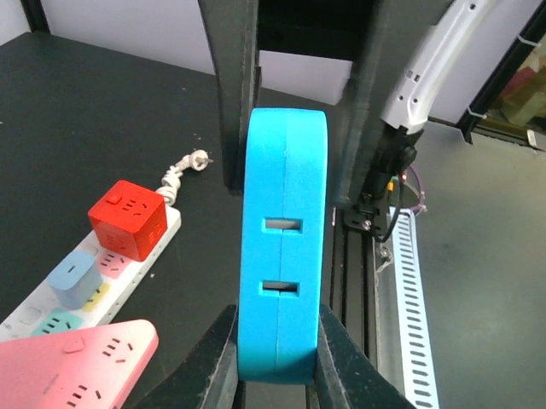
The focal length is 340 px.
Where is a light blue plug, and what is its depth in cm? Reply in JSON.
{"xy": [74, 279], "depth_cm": 31.6}
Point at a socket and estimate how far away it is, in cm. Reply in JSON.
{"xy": [60, 371], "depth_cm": 27.6}
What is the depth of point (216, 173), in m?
0.54
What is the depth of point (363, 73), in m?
0.10
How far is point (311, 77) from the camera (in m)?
0.77
